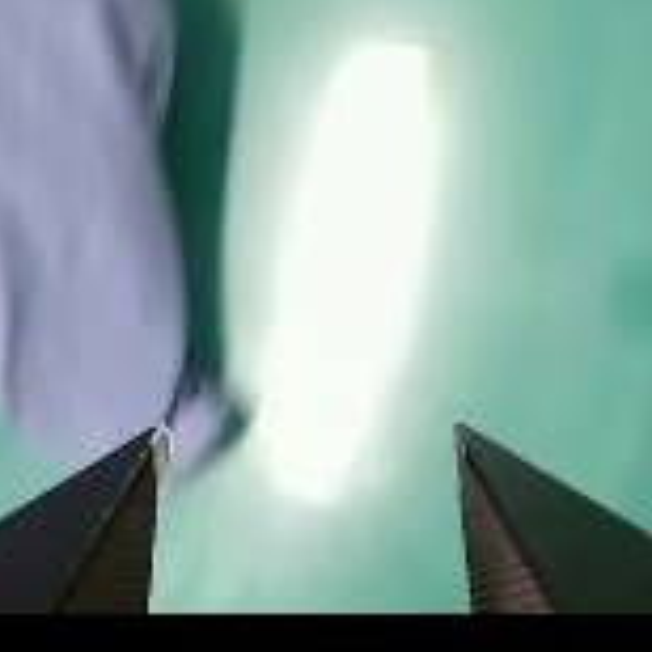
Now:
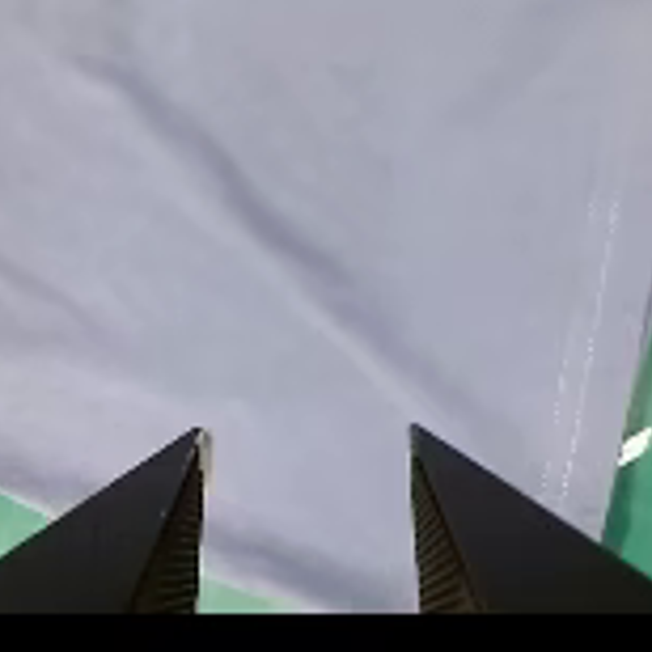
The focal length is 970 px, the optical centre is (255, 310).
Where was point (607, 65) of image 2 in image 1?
out of view
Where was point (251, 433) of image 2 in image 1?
[430, 493]
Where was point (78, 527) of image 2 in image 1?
on the gripper
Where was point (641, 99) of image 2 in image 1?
out of view
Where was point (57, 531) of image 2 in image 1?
on the gripper
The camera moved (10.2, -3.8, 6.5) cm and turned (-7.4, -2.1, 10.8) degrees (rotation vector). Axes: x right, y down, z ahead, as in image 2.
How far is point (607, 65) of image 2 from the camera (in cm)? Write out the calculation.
In image 1: out of view, so can't triangulate
Depth by eye ≈ 27.7 cm
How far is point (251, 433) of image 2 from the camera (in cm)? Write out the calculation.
In image 1: (430, 493)
Lens distortion: small
Corrected for the turn = (430, 493) rotated by (7.4, 2.1, -10.8) degrees = (484, 328)
Shift in x = 484 - 251 = 233 px
Pixels from centre = 484 - 255 = 229 px
Depth = (focal length · move right - pixels from centre · move ahead) / shift = (970 · 10.2 - 229 · 6.5) / 233 = (9894 - 1488.5) / 233 = 8405.5 / 233 = 36.1 cm
